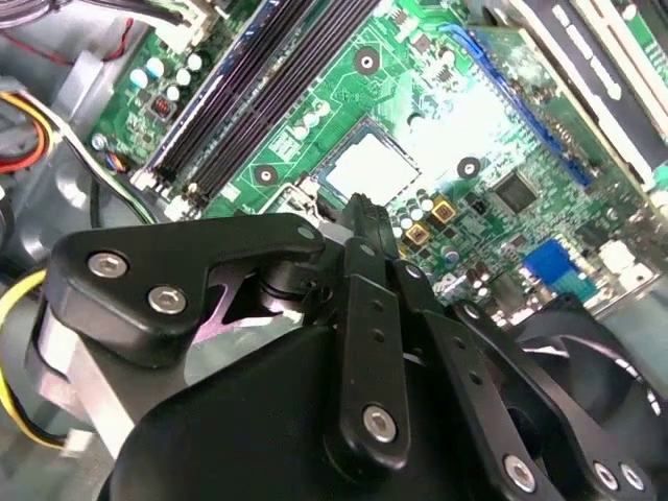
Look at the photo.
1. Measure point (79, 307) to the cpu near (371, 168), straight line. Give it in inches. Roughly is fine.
Approximately 6 in
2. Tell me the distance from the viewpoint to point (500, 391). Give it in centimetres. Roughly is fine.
Approximately 11 cm
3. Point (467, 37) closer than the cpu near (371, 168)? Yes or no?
Yes
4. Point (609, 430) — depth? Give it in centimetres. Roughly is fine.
Approximately 15 cm
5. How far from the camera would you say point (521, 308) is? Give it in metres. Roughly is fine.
Approximately 0.22 m
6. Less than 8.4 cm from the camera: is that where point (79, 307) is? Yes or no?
Yes
